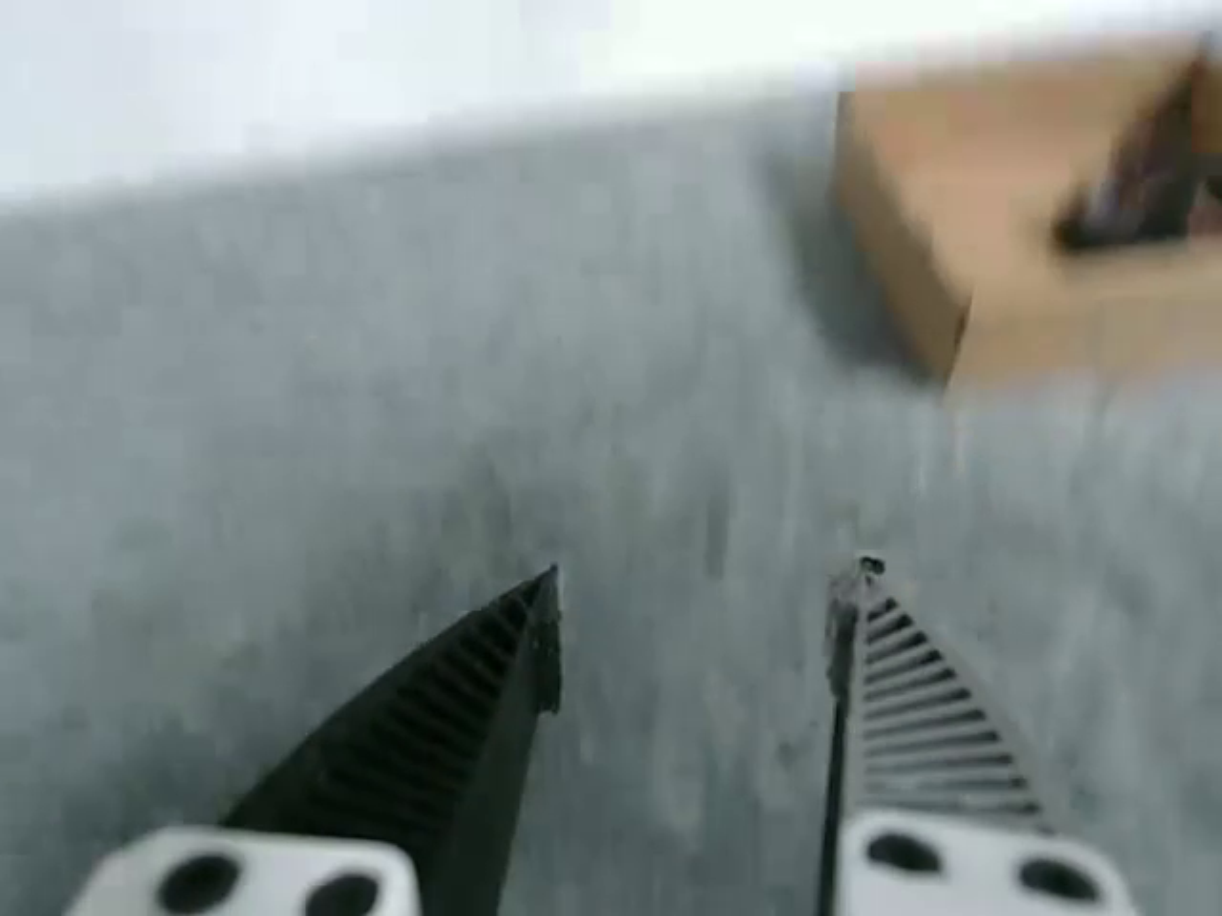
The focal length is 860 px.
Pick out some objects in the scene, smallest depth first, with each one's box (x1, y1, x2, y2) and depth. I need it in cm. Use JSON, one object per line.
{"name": "dark brown object", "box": [1056, 52, 1209, 250], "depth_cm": 33.4}
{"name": "brown cardboard box", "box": [836, 42, 1222, 384], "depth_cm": 37.1}

